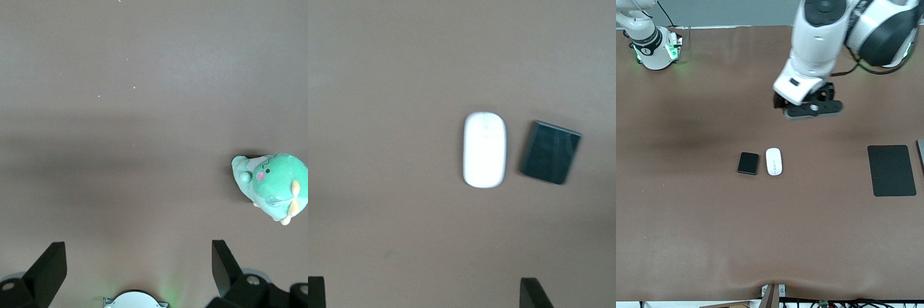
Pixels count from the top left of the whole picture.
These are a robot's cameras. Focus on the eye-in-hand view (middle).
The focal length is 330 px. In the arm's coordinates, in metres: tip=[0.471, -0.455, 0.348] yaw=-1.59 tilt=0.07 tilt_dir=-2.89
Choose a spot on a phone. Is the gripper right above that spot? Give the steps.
Phone: at (550, 152)
Spot straight below the gripper: (432, 175)
Offset right in the image ≈ 0.177 m
Offset up in the image ≈ 0.032 m
Image right, in the arm's axes = (cos(yaw), sin(yaw)) = (cos(-1.59), sin(-1.59)) = (-0.019, -1.000)
Image up, in the arm's axes = (-sin(yaw), cos(yaw)) = (1.000, -0.019)
Move = offset right × image right + offset up × image up = 0.177 × (-0.019, -1.000) + 0.032 × (1.000, -0.019) = (0.029, -0.178) m
New position = tip + move = (0.471, -0.455) + (0.029, -0.178) = (0.500, -0.633) m
Length of the move = √(0.029² + (-0.178)²) = 0.180 m
Lined up (within 0.02 m)? 0.180 ≥ 0.02, so no
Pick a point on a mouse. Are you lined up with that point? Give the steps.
Mouse: at (485, 149)
Spot straight below the gripper: (432, 175)
Offset right in the image ≈ 0.079 m
Offset up in the image ≈ 0.041 m
Image right, in the arm's axes = (cos(yaw), sin(yaw)) = (cos(-1.59), sin(-1.59)) = (-0.019, -1.000)
Image up, in the arm's axes = (-sin(yaw), cos(yaw)) = (1.000, -0.019)
Move = offset right × image right + offset up × image up = 0.079 × (-0.019, -1.000) + 0.041 × (1.000, -0.019) = (0.039, -0.080) m
New position = tip + move = (0.471, -0.455) + (0.039, -0.080) = (0.510, -0.535) m
Length of the move = √(0.039² + (-0.080)²) = 0.089 m
Lined up (within 0.02 m)? 0.089 ≥ 0.02, so no
